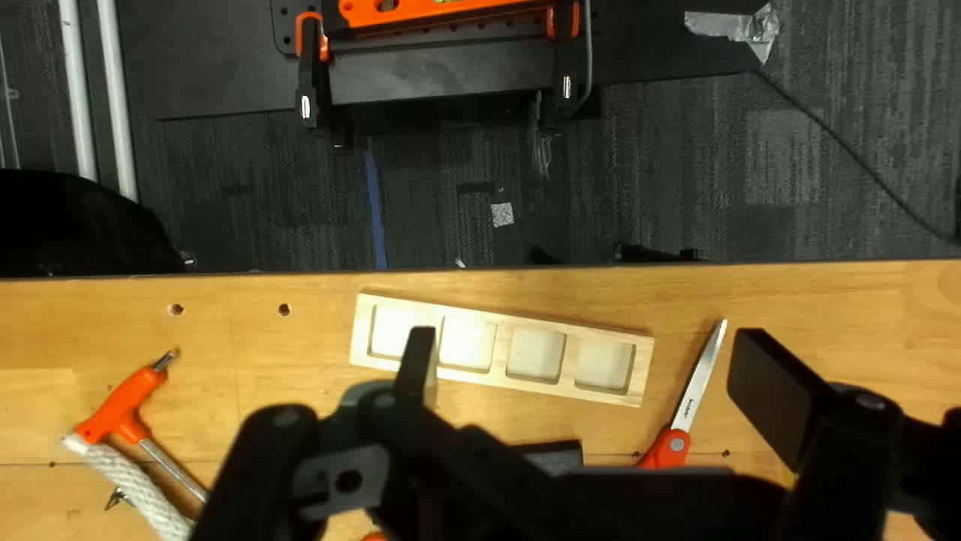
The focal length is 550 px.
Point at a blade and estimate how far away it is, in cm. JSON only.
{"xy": [692, 397], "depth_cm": 40.6}
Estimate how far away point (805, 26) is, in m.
1.245
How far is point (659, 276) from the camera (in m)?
0.401
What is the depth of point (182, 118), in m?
0.533
